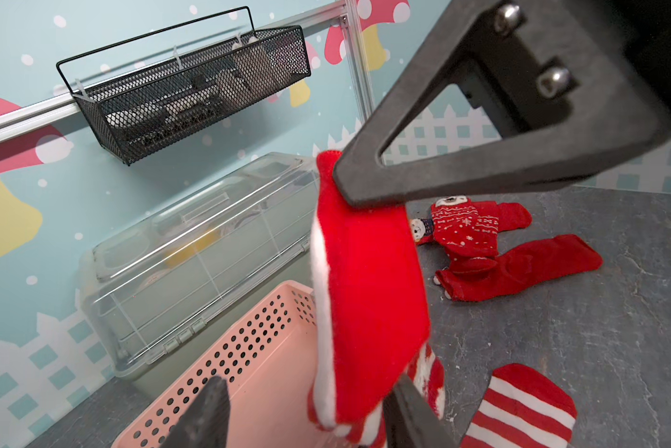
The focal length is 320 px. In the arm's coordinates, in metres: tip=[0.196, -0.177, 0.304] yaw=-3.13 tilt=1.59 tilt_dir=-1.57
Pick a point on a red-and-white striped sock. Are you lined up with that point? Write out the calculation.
Red-and-white striped sock: at (519, 430)
Going straight down, the gripper lands: below the image
Gap right in the image: about 0.129 m
Gap up in the image: about 0.138 m
Image right, in the arm's axes = (cos(yaw), sin(yaw)) = (cos(-3.13), sin(-3.13)) = (-1.000, -0.012)
Image up, in the arm's axes = (-sin(yaw), cos(yaw)) = (0.012, -1.000)
Move = gap right * image right + gap up * image up = 0.129 * (-1.000, -0.012) + 0.138 * (0.012, -1.000) = (-0.127, -0.140) m
New position = tip + move = (0.196, -0.177) + (-0.127, -0.140) = (0.069, -0.317) m
Length of the move = sqrt((-0.127)^2 + (-0.140)^2) = 0.189 m
Lined up (within 0.02 m)? 0.189 >= 0.02, so no
